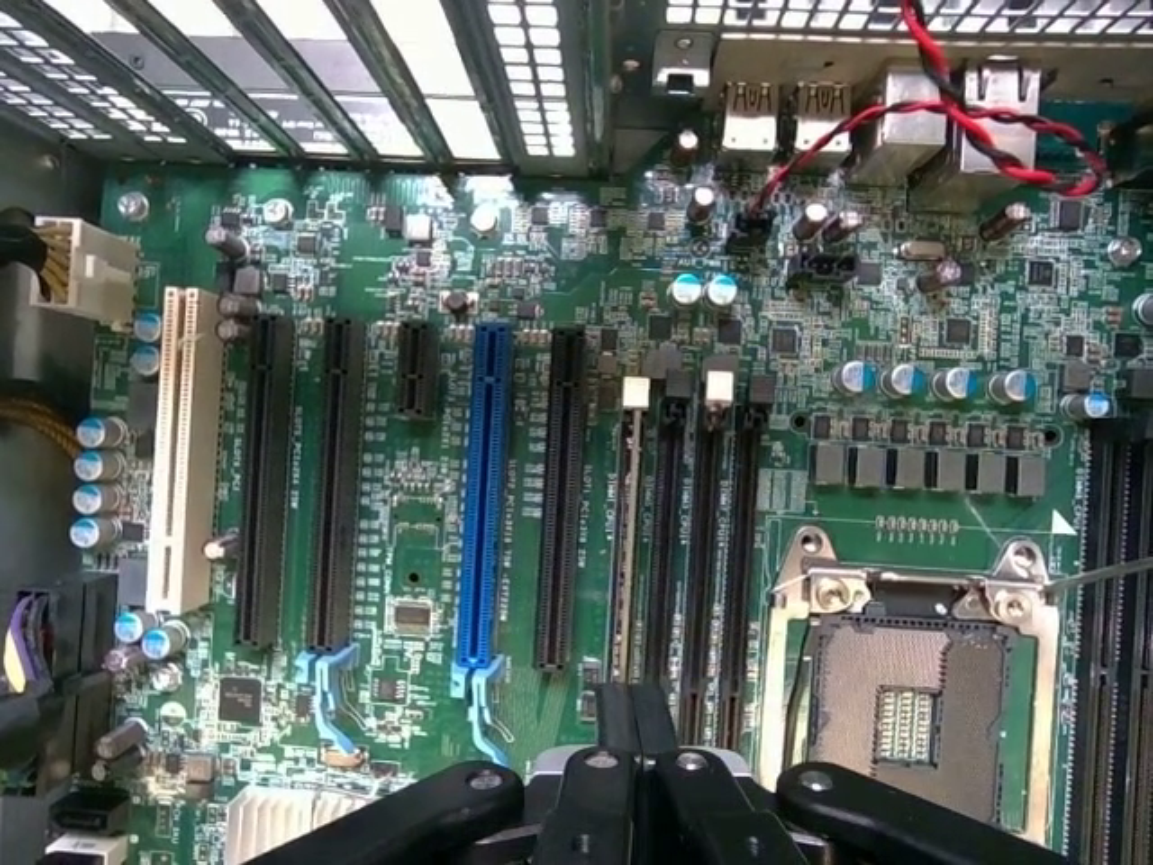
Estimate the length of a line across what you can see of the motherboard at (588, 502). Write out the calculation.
Real size ≈ 27.7 cm
Edge pixels: (83, 512), (1120, 492)
Apparent size = √((1120 − 83)² + (512 − 492)²) = 1037 px
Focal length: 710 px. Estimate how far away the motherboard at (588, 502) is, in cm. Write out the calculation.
Distance from the camera = focal length × real size / apparent size = 710 × 27.7 / 1037 = 19.0 cm
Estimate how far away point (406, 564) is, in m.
0.196
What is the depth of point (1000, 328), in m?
0.189
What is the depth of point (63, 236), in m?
0.175
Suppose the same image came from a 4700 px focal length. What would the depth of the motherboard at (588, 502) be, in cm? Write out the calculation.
Distance from the camera = focal length × real size / apparent size = 4700 × 27.7 / 1037 = 125.5 cm
